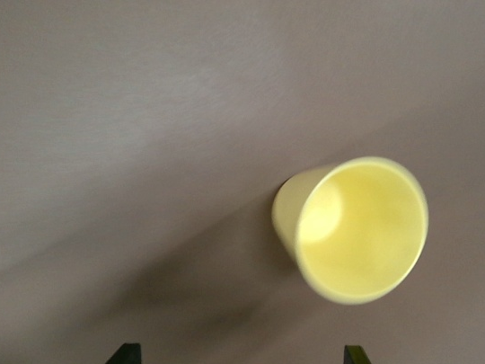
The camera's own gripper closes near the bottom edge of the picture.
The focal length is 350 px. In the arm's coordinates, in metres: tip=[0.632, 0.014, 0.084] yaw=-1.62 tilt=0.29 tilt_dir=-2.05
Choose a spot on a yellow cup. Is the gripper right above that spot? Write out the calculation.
Yellow cup: pixel (351, 219)
Spot straight below the gripper: (218, 281)
Offset right in the picture: about 0.095 m
Offset up in the picture: about 0.042 m
Picture right, in the arm's axes = (cos(yaw), sin(yaw)) = (cos(-1.62), sin(-1.62)) = (-0.049, -0.999)
Picture up, in the arm's axes = (-sin(yaw), cos(yaw)) = (0.999, -0.049)
Move = offset right * picture right + offset up * picture up = 0.095 * (-0.049, -0.999) + 0.042 * (0.999, -0.049) = (0.037, -0.097) m
New position = tip + move = (0.632, 0.014) + (0.037, -0.097) = (0.669, -0.083) m
Length of the move = sqrt(0.037^2 + (-0.097)^2) = 0.104 m
Lined up (within 0.02 m)? 0.104 >= 0.02, so no
